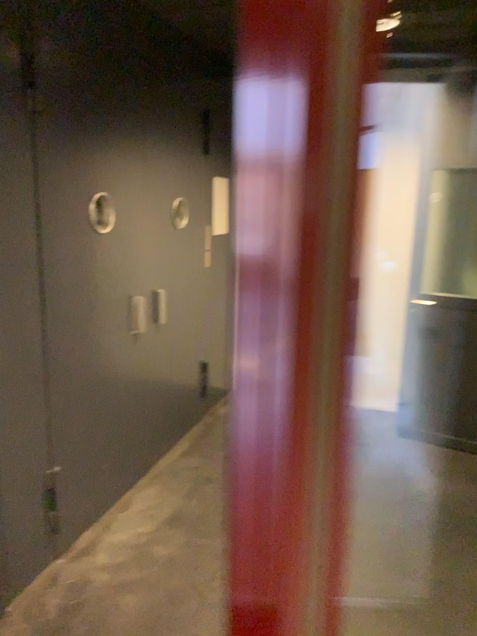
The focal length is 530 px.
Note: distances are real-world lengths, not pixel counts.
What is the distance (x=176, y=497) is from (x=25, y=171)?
1.88 meters

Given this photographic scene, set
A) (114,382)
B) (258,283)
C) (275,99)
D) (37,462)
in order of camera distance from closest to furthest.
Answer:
(275,99) → (258,283) → (37,462) → (114,382)

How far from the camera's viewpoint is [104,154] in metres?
2.59

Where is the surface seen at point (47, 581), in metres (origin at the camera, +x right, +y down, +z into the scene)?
(-0.81, 1.15, 2.28)

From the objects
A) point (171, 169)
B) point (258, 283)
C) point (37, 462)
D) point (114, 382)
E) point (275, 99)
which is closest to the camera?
point (275, 99)

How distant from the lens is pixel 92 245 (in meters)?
2.55

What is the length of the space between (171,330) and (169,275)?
37cm

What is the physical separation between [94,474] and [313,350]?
2.67 metres

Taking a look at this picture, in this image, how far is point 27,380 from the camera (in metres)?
2.19

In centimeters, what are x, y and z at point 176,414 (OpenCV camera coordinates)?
(-42, 72, 370)

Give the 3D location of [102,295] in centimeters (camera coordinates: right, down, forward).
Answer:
(-68, -8, 267)

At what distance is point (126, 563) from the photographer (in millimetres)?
2410

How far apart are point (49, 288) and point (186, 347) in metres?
1.61

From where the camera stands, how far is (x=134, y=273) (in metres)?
2.97

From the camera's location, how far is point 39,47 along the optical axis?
6.80 ft

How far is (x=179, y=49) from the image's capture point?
3266 millimetres

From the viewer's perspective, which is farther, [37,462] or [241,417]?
[37,462]

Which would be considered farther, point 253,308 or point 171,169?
point 171,169

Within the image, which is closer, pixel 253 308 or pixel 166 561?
pixel 253 308

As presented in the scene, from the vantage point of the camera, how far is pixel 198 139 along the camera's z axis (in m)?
3.64

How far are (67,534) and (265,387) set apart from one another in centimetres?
258

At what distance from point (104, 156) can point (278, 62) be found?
98.3 inches

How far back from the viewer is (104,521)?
2.74m
